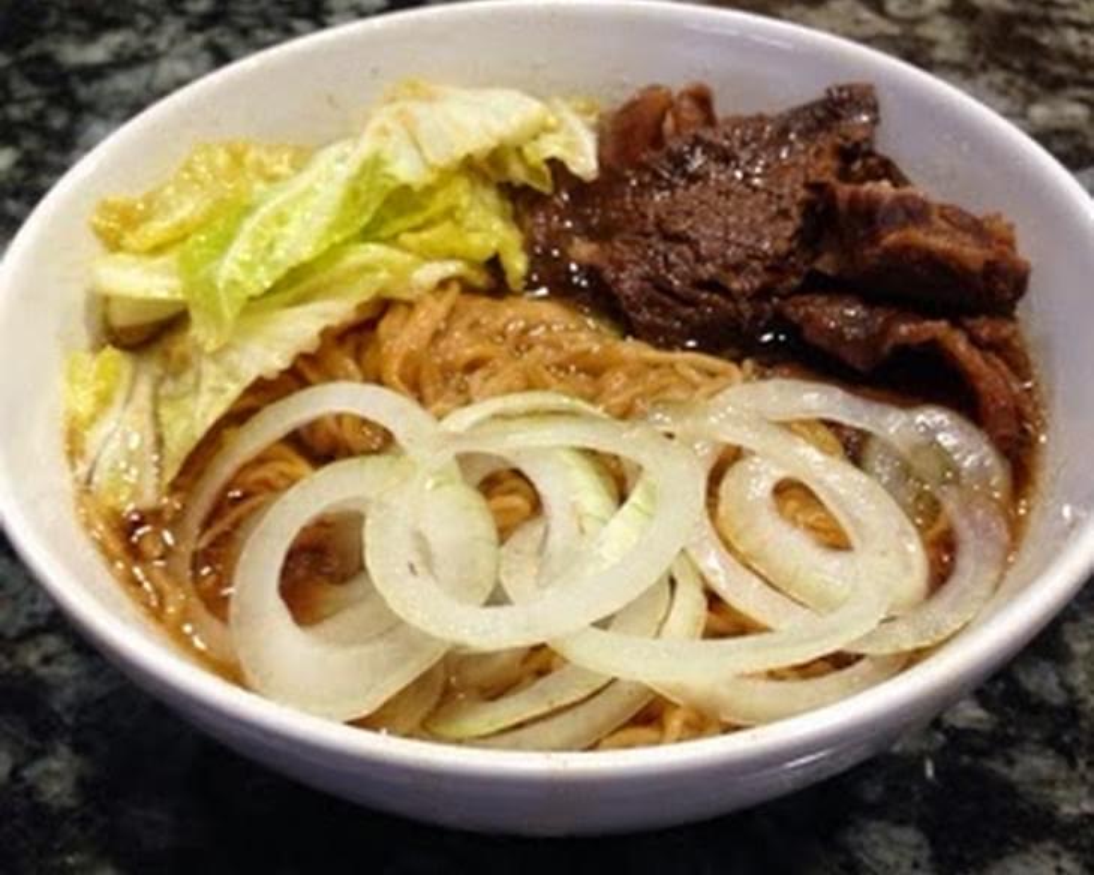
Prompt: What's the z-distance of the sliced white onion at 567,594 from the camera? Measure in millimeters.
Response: Looks like 407 mm.

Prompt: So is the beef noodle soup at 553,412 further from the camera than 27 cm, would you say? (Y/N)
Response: Y

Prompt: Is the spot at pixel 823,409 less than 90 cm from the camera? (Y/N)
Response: Y

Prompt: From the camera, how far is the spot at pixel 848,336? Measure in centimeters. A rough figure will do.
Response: I'd estimate 46 cm.

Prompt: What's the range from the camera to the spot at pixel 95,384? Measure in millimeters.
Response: 458 mm, roughly.

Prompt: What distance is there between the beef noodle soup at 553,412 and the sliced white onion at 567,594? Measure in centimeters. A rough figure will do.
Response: It comes to 4 cm.

